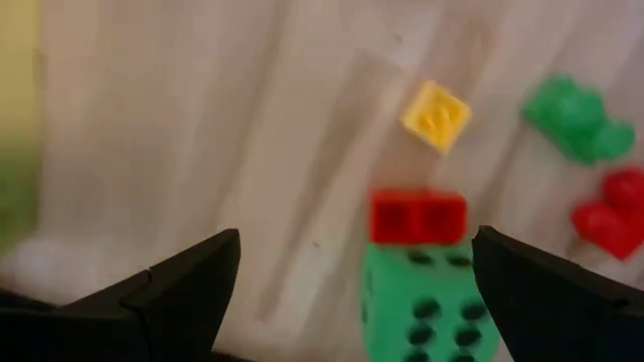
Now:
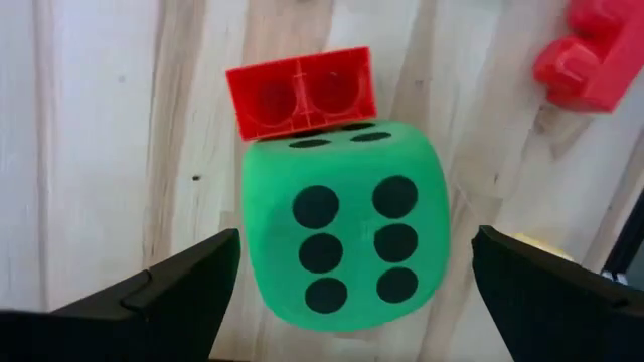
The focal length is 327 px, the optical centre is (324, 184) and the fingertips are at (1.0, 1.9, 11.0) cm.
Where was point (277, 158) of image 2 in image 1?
[399, 266]
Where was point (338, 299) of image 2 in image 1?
out of view
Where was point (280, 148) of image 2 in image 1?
[400, 257]
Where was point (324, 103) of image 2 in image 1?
[429, 229]
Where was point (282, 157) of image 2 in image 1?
[403, 266]
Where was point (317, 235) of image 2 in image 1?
[423, 328]
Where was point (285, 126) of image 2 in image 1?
[401, 239]
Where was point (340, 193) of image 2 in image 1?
[440, 301]
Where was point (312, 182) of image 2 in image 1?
[423, 291]
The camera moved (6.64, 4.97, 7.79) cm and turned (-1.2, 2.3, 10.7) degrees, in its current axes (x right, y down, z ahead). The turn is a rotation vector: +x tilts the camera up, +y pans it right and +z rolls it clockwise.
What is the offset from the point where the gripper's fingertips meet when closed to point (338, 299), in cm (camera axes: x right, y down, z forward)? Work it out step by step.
In image 1: out of view, so can't triangulate
Depth by eye ~ 11.6 cm
Right of the camera = (x - centre x) * depth / focal length = (338 - 324) * 11.6 / 327 = 0.5 cm
Down from the camera = (y - centre y) * depth / focal length = (299 - 184) * 11.6 / 327 = 4.1 cm
Offset = (right, down, depth) - fingertips = (0.5, 4.1, 11.6) - (1.0, 1.9, 11.0) = (-0.5, 2.2, 0.6) cm
Between the fingers? no
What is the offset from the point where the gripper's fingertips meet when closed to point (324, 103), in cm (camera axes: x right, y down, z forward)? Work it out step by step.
In image 1: (429, 229)
Lens distortion: small
Without the rotation = (429, 229) rotated by (1.2, -2.3, -10.7) degrees = (420, 203)
Parallax in y = 203 - 103 = 100 px
Pixels from centre = 203 - 184 = 19 px
Depth = (focal length * move down - pixels from centre * move ahead) / parallax = (327 * 4.97 - 19 * 7.79) / 100 = (1625.19 - 148.01) / 100 = 1477.18 / 100 = 14.8 cm
Right of the camera = (x - centre x) * depth / focal length = (324 - 324) * 14.8 / 327 = 0.0 cm
Down from the camera = (y - centre y) * depth / focal length = (103 - 184) * 14.8 / 327 = -3.7 cm
Offset = (right, down, depth) - fingertips = (0.0, -3.7, 14.8) - (1.0, 1.9, 11.0) = (-1.0, -5.6, 3.8) cm
Between the fingers? no
